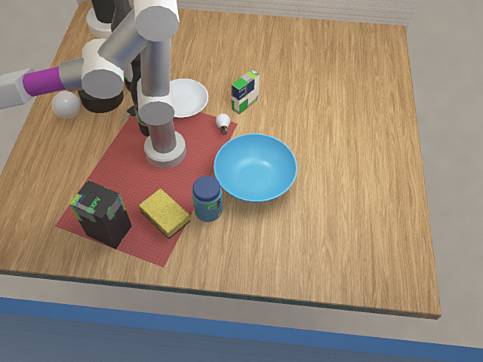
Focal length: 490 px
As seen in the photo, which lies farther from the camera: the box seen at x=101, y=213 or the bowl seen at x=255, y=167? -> bowl
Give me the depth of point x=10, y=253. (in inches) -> 39.8
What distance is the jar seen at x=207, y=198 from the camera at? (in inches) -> 38.4
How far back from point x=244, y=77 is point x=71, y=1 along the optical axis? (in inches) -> 65.5
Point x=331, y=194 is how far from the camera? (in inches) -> 43.2
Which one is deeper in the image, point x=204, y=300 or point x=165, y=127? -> point x=204, y=300
